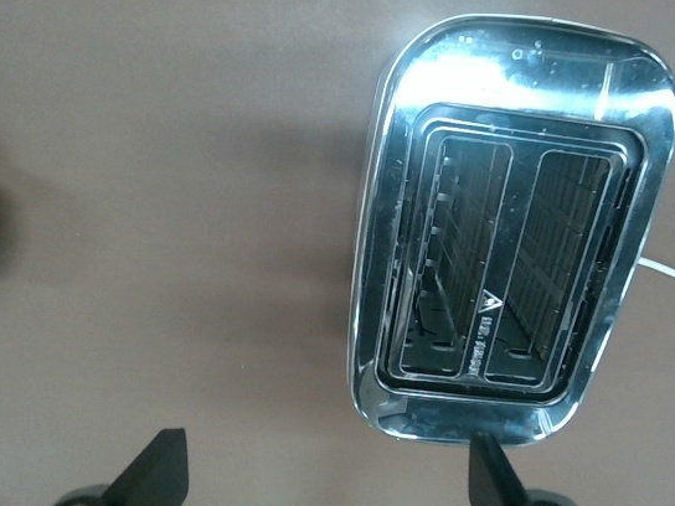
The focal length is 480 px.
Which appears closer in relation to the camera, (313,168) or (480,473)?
(480,473)

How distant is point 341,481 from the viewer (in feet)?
1.807

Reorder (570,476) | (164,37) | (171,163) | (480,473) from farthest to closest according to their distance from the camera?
(570,476) → (171,163) → (164,37) → (480,473)

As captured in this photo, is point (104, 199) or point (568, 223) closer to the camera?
point (568, 223)

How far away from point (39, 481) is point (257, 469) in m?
0.259

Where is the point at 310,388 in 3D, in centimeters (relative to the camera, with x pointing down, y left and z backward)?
(14.4, 2.8, -50.8)

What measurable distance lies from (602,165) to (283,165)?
266 millimetres

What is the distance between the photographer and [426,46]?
0.744 feet

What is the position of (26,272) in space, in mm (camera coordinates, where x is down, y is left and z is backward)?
(19, 301, -479)

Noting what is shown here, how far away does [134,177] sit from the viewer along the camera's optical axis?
0.441 metres

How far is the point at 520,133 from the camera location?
23.3 centimetres

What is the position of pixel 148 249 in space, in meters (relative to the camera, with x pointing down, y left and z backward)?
(-0.003, 0.178, -0.464)

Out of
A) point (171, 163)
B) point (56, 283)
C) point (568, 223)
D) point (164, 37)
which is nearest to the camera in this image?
point (568, 223)

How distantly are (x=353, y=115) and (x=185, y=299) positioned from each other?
24.0cm

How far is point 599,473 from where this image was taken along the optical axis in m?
0.529

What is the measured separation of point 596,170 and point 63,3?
0.413 metres

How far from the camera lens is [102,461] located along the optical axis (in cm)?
55.6

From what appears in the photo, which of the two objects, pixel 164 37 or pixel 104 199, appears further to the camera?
pixel 104 199

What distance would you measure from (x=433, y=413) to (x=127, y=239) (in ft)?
1.072

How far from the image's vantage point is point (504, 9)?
37.7cm

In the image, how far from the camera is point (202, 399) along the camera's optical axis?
0.520 metres

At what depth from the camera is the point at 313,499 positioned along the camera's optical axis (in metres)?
0.562

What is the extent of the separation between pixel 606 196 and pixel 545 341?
0.095 metres
